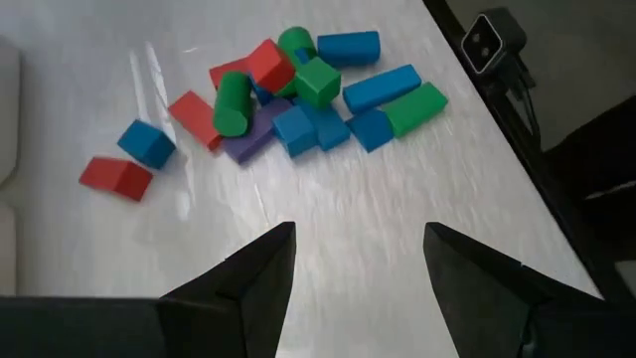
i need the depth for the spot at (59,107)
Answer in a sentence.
The estimated depth of the spot at (59,107) from the camera is 32.9 cm.
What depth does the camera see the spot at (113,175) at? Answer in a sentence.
From the viewpoint of this photo, the spot at (113,175) is 27.5 cm away.
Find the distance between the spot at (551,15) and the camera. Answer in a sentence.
Relative to the camera, the spot at (551,15) sits at a depth of 143.0 cm.
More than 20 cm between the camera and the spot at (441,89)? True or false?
true
